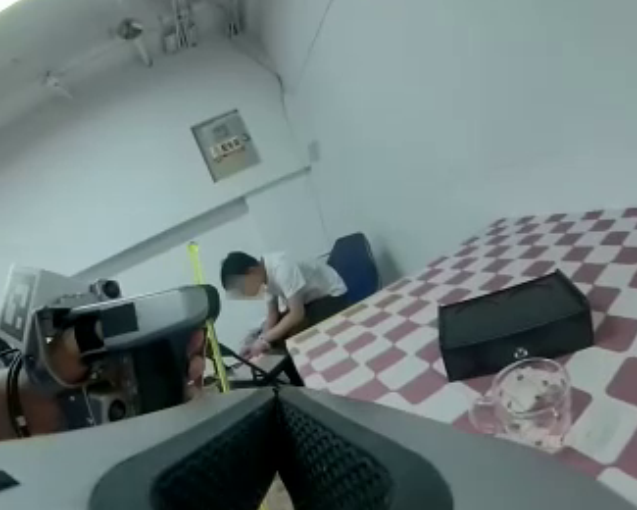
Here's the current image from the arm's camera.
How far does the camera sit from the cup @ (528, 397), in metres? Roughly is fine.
about 0.32 m
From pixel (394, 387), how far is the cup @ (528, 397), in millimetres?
about 258 mm
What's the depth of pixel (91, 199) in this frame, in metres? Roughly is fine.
about 2.12 m
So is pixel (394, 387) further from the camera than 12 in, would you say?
yes
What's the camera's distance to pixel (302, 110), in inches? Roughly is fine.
about 93 in
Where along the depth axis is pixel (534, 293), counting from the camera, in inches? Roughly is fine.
about 19 in
